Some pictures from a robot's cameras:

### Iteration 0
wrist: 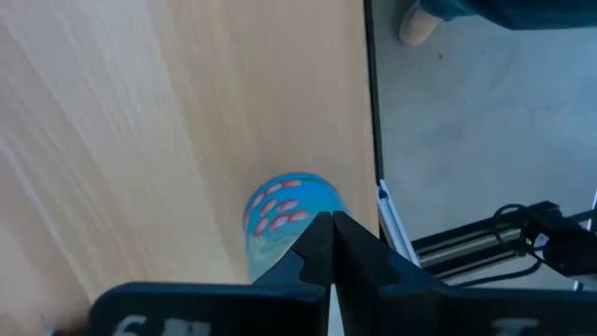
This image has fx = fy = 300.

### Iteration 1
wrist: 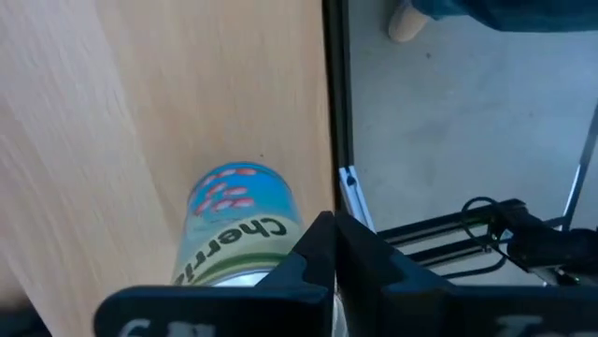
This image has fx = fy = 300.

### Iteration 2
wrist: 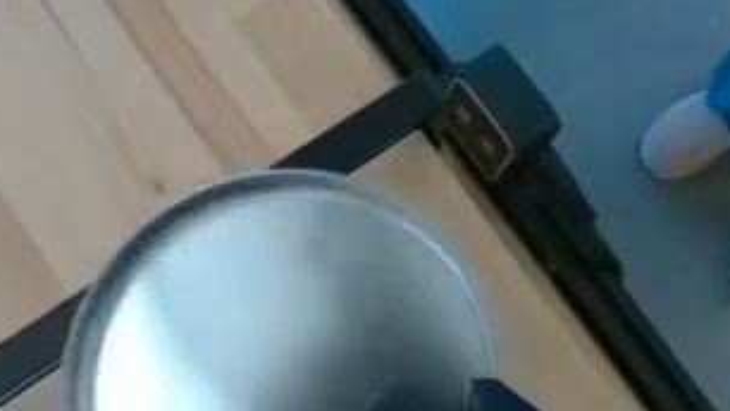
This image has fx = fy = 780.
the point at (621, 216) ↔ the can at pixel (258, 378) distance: 1108mm
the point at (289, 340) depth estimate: 120mm
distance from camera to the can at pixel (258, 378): 118mm
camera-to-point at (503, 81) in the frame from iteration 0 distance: 1235mm
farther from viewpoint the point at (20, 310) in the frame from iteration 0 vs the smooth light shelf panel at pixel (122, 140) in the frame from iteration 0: The point at (20, 310) in the frame from iteration 0
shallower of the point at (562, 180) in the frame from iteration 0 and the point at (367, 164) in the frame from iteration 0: The point at (367, 164) in the frame from iteration 0
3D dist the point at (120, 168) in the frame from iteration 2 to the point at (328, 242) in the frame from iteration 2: 288mm
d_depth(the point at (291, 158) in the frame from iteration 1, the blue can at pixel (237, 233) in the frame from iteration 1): 73mm
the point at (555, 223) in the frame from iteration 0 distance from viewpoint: 390mm
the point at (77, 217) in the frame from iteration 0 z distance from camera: 169mm
